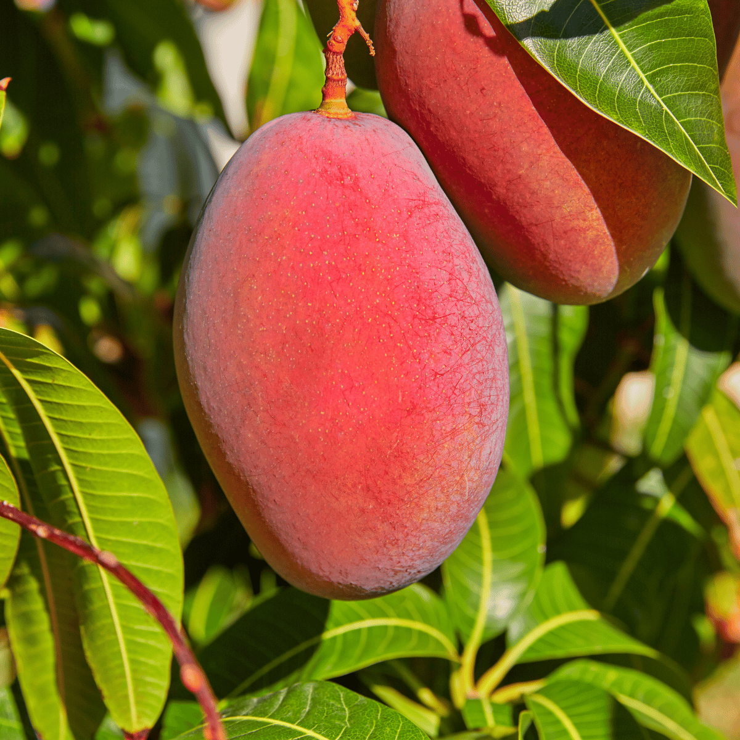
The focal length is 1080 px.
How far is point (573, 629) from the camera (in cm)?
38.2
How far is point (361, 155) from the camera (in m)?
0.27
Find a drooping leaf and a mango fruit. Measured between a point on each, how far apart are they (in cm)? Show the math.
Drooping leaf: at (325, 639), depth: about 34.0 cm
Mango fruit: at (340, 354), depth: about 25.8 cm
Difference in the image plane: about 8.9 cm
Depth difference = 34.0 - 25.8 = 8.2 cm
Straight-line distance = sqrt(difference in the image plane^2 + depth difference^2) = sqrt(8.9^2 + 8.2^2) = 12.1 cm
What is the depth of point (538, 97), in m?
0.27
